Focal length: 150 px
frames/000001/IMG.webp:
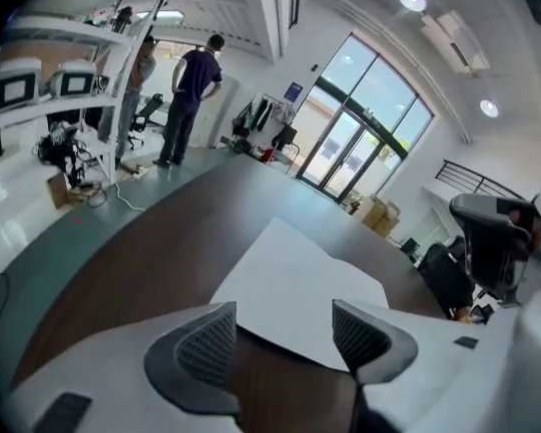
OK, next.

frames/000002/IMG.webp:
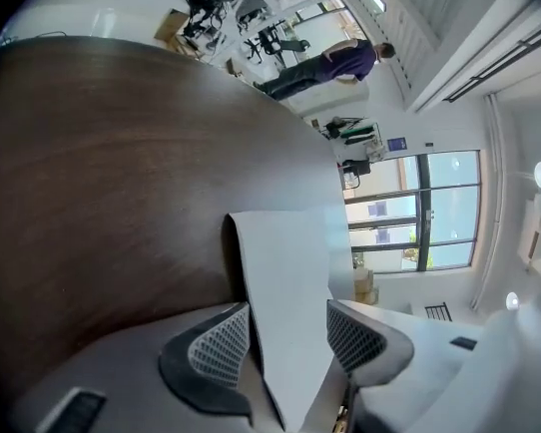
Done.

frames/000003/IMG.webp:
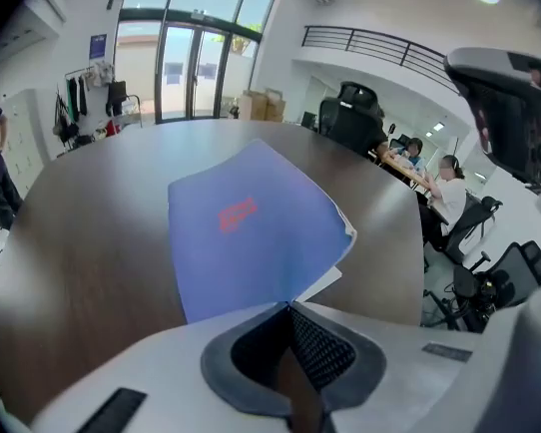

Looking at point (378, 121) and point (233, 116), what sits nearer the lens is point (378, 121).
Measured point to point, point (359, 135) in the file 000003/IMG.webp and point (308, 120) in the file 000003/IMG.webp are 4.78 m apart.
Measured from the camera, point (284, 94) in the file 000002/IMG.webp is 1.56 m away.
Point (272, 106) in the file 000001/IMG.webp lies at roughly 3.15 m from the camera.
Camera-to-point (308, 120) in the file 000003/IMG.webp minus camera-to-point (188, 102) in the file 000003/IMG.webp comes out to 1.52 m.
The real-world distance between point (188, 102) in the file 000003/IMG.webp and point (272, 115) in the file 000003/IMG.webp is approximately 2.30 m.
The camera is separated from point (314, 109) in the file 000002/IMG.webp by 3.25 m.
